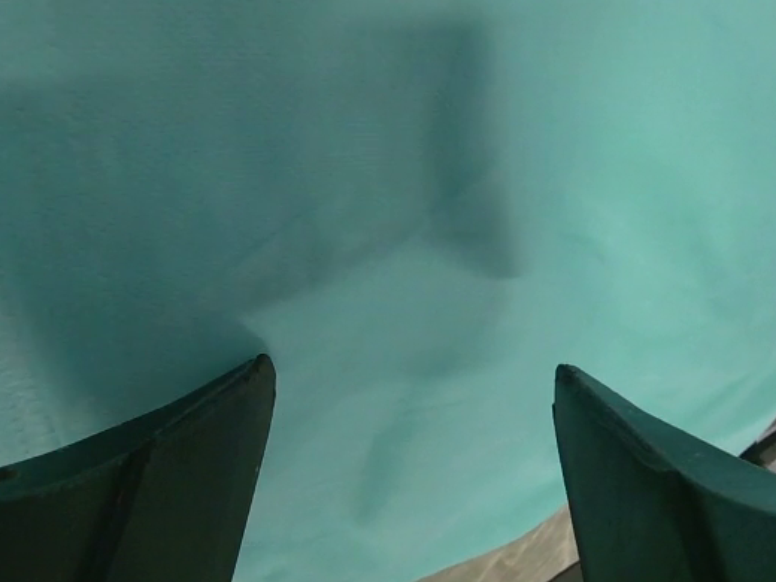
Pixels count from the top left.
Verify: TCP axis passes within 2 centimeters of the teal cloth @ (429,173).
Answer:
nope
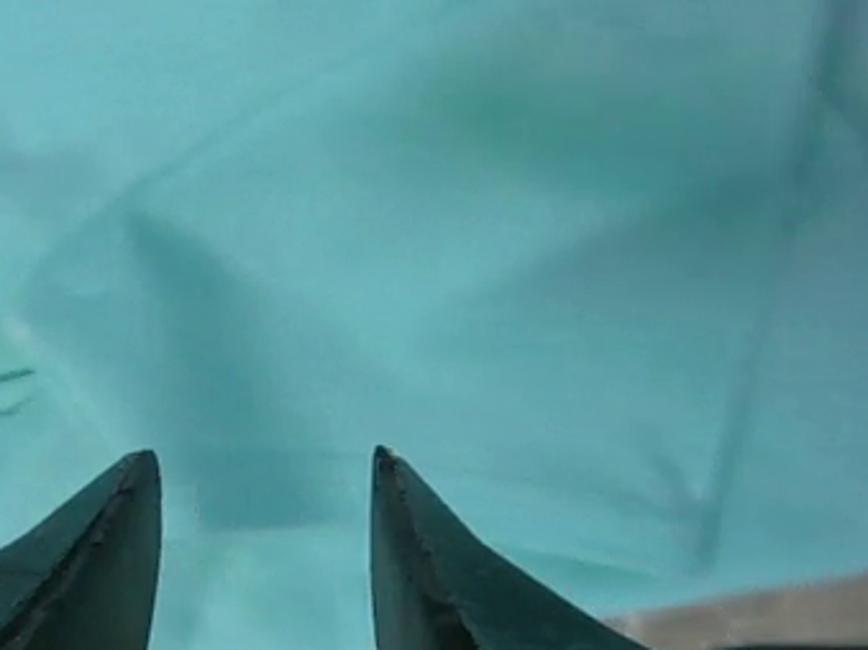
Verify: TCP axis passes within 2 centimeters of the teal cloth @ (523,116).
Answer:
nope
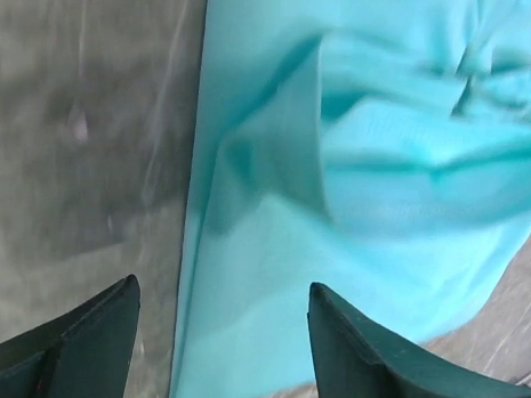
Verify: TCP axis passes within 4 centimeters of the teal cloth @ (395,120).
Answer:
nope
